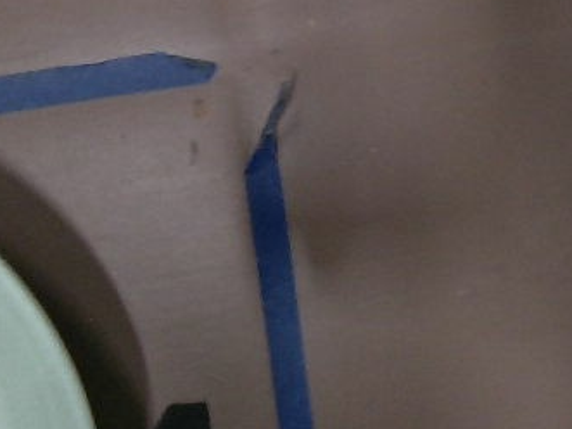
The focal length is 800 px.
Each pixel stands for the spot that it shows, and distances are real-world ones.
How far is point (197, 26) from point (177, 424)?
11.0 centimetres

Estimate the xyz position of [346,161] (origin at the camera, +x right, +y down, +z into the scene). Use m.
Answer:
(0.016, -0.014, 0.217)

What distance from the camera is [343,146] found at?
217 millimetres

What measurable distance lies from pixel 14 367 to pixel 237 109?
0.09 metres

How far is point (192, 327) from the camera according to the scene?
22.7 cm

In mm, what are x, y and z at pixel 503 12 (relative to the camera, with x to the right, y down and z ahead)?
(58, -54, 209)

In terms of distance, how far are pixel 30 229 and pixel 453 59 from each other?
123 millimetres

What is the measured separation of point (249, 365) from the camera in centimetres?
22.8

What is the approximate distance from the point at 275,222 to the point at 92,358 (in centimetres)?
6.3

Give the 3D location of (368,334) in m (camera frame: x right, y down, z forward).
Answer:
(0.023, 0.034, 0.225)

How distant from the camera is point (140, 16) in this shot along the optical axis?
8.38 inches

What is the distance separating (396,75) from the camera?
213 mm

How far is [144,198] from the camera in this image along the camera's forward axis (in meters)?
0.22

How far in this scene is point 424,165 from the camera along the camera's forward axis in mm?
217

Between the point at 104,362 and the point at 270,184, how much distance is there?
67 millimetres

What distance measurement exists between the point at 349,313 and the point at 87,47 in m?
0.10

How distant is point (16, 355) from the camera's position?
0.22 meters

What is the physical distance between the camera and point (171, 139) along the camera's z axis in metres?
0.22
